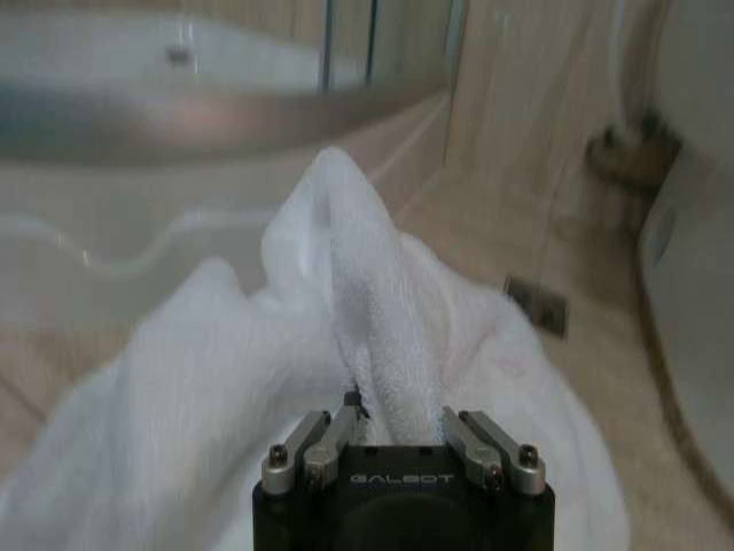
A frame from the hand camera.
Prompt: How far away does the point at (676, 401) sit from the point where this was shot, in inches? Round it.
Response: Around 17 inches.

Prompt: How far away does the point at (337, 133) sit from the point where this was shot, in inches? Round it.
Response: Around 19 inches.

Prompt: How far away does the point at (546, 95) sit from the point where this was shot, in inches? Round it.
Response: Around 27 inches.

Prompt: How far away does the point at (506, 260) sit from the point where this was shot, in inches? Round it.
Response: Around 24 inches.

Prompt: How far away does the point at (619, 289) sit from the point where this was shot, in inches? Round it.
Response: Around 24 inches.

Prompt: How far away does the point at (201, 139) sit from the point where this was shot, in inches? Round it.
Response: Around 15 inches.

